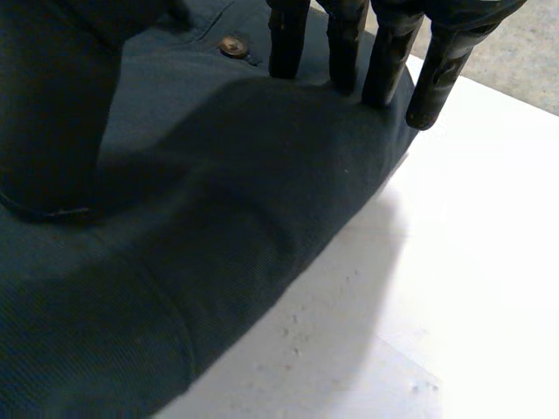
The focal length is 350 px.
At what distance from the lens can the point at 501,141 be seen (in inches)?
12.92

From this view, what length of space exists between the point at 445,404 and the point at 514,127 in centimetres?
36.2

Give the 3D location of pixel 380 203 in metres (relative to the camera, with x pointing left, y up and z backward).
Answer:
(-0.060, 0.002, -0.198)

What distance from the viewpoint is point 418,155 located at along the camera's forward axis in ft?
0.847

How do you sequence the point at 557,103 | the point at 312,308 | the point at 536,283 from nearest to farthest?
1. the point at 312,308
2. the point at 536,283
3. the point at 557,103

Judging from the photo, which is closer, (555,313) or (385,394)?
(385,394)

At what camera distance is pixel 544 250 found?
204mm

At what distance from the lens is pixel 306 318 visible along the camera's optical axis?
0.133 metres

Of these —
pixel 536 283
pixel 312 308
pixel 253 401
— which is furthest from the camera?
pixel 536 283

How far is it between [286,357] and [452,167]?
0.205 metres

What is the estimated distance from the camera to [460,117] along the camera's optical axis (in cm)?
35.5

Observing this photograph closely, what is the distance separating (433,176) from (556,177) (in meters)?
0.143

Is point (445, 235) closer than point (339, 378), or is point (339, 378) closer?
point (339, 378)

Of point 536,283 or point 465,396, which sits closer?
point 465,396

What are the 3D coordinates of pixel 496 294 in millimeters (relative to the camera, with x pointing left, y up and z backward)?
(-107, -43, -166)

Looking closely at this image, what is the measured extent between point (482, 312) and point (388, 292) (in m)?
0.046

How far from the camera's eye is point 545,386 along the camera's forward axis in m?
0.136

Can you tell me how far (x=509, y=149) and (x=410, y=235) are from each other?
20.7 centimetres

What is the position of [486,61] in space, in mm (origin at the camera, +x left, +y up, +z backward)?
(-319, 220, -516)

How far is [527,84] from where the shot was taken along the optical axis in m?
0.503

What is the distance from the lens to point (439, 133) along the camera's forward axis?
0.303 metres

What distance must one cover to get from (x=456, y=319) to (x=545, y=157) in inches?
10.55

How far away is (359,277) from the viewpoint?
0.154 m
